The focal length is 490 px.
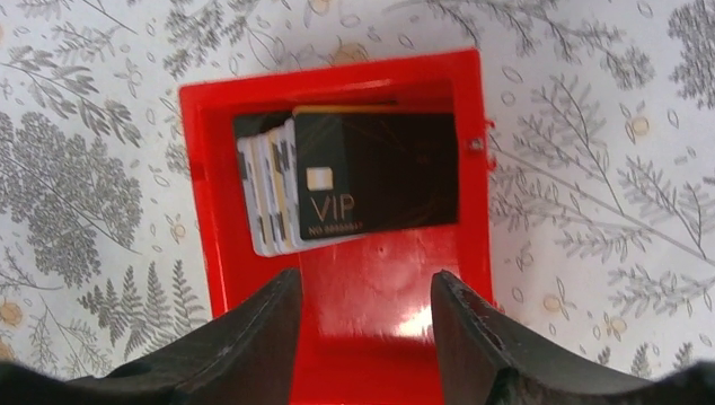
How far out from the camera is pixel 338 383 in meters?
0.259

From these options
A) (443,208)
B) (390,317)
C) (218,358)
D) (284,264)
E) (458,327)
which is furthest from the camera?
(390,317)

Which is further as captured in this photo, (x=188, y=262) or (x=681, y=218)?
(x=188, y=262)

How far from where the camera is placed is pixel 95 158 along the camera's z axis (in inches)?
12.14

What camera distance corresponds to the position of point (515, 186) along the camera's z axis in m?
0.244

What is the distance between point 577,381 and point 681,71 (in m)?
0.211

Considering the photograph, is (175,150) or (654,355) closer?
(654,355)

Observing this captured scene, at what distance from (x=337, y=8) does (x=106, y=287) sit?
0.757 feet

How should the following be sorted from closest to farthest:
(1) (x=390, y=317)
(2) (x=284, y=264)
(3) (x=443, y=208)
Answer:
(3) (x=443, y=208) < (2) (x=284, y=264) < (1) (x=390, y=317)

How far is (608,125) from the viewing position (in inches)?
9.01

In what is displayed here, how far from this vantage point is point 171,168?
0.295 m

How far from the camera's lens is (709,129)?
0.218m

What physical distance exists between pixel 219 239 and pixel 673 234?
212 millimetres

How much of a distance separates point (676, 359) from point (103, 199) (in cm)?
34.0

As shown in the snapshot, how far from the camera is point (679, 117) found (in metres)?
0.221

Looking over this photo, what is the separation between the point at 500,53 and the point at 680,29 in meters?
0.079

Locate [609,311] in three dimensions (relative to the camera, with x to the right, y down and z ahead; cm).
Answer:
(12.8, 5.6, 24.2)

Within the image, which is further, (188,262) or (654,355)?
(188,262)

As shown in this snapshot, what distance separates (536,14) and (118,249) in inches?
11.00

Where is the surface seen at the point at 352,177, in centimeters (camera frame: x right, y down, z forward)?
(-0.2, -1.1, 21.1)

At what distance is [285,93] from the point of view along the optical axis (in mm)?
191

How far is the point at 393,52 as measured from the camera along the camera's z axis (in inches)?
9.85

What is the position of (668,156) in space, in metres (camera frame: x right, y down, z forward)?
(0.146, -0.022, 0.224)
